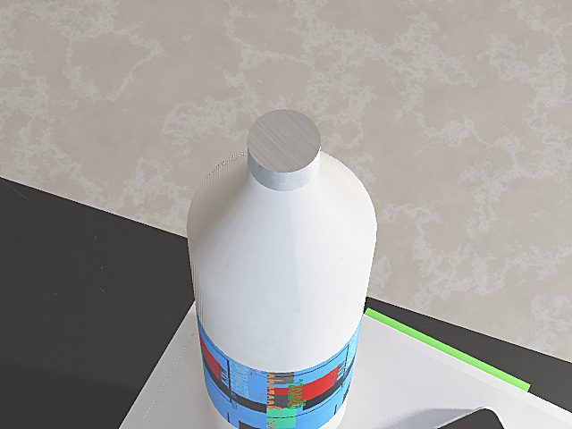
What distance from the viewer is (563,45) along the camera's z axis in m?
2.145

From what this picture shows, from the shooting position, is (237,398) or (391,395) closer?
(237,398)

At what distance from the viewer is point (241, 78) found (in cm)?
210.7

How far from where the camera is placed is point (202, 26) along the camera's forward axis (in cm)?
215.2

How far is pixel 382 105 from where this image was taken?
2087mm

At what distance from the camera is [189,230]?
1.929 ft

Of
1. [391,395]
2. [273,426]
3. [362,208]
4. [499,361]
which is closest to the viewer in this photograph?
[362,208]

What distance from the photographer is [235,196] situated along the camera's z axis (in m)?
0.552

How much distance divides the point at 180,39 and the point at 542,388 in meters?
1.149

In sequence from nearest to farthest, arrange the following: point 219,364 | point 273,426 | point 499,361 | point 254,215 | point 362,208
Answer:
point 254,215, point 362,208, point 219,364, point 273,426, point 499,361

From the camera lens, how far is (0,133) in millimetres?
2053

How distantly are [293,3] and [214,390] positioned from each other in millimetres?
1523

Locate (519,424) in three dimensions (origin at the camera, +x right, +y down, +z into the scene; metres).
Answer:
(0.145, 0.130, 0.793)

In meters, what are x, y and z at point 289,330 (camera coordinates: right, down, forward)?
(0.001, 0.053, 0.591)

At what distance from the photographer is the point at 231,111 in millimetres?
2078

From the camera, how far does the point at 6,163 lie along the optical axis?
79.86 inches

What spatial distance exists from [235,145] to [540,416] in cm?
129.8

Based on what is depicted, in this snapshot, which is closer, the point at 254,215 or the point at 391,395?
the point at 254,215

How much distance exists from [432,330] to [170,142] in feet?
3.107

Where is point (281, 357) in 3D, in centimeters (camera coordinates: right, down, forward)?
(-0.2, 6.9, 62.2)

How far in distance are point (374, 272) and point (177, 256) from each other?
0.775 meters

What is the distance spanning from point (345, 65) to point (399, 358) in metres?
1.352
